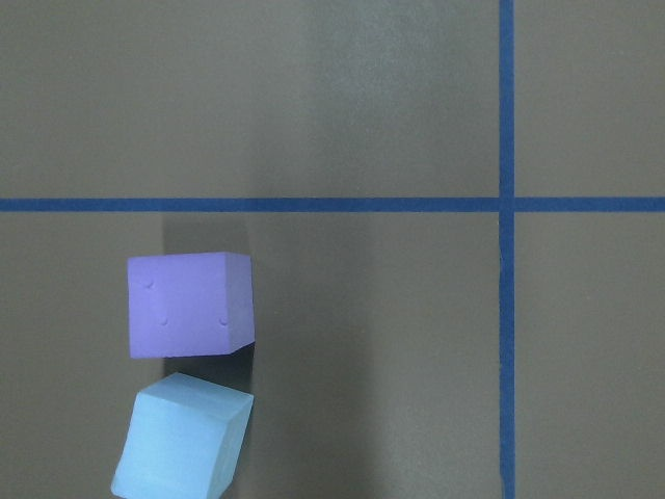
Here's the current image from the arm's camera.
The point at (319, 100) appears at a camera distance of 35.1 cm.
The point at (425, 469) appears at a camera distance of 33.1 cm.
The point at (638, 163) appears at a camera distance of 32.9 cm.
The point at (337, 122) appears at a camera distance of 34.9 cm.
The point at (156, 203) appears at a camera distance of 35.7 cm.
